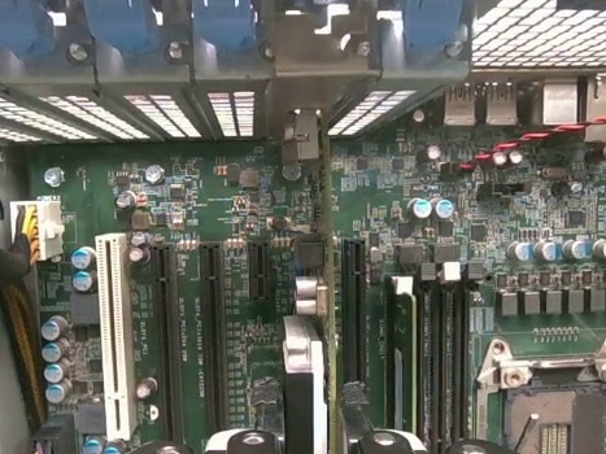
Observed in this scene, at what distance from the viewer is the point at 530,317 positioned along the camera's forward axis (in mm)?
236

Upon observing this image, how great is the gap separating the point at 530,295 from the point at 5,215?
22.7cm

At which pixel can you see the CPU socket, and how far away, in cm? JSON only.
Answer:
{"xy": [556, 413], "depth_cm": 23.8}

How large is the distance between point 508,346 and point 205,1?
0.203 meters

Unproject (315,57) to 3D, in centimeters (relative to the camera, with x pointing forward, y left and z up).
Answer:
(11.2, -0.3, 3.7)

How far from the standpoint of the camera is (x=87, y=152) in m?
0.215

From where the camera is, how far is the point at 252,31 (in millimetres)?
105

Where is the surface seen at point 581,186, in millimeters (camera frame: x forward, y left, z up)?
(234, -127, 18)

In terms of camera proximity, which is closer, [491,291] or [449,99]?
[449,99]

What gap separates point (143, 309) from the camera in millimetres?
219

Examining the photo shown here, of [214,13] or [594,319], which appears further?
[594,319]

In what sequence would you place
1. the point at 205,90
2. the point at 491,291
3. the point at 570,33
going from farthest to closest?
the point at 491,291
the point at 570,33
the point at 205,90

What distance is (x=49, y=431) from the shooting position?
0.667 feet

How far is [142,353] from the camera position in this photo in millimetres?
219

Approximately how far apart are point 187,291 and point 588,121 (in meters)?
0.178

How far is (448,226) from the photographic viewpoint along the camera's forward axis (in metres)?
0.230

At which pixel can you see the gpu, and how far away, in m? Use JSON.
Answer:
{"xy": [304, 407], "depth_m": 0.139}

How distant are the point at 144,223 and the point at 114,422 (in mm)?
84

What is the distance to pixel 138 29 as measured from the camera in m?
0.100
